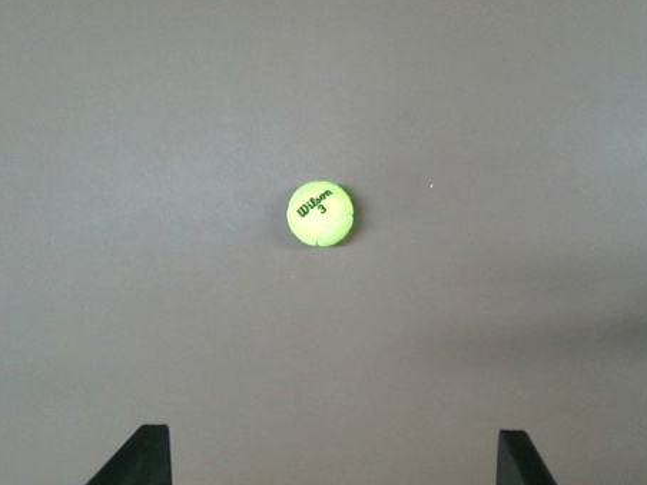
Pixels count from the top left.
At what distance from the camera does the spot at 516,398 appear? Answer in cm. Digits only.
60.1
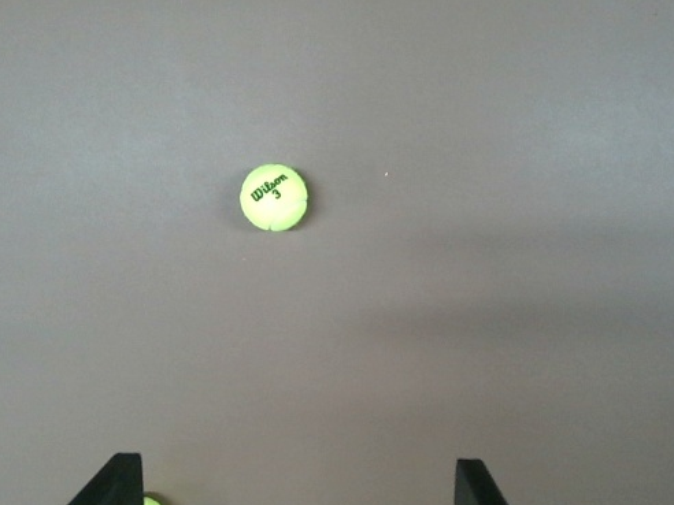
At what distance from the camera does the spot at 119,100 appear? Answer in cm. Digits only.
57.7
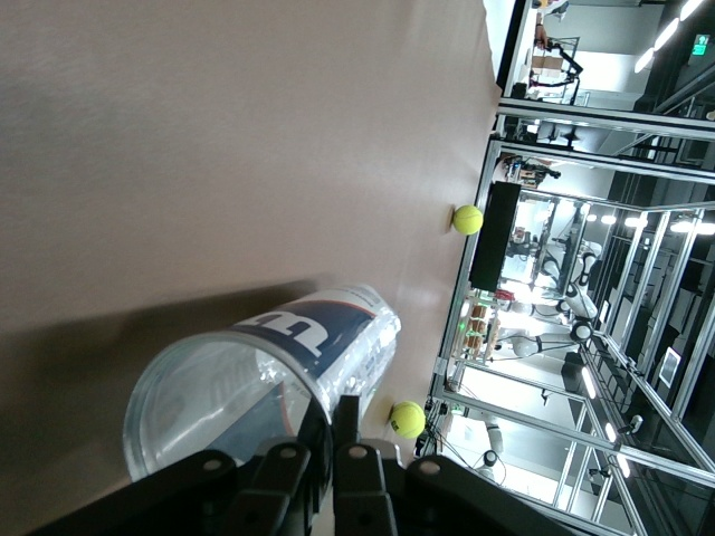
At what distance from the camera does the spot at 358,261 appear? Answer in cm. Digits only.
41.6
